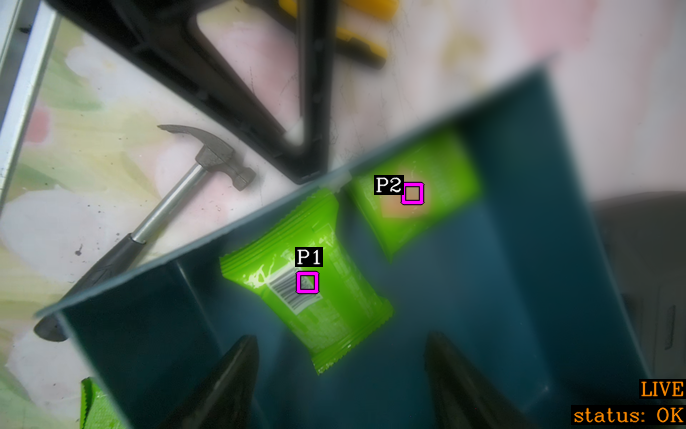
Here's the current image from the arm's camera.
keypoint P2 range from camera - 130 mm.
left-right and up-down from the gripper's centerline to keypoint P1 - 14 mm left; 16 mm up.
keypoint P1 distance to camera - 103 mm.
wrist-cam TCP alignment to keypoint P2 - 38 mm right; 38 mm up.
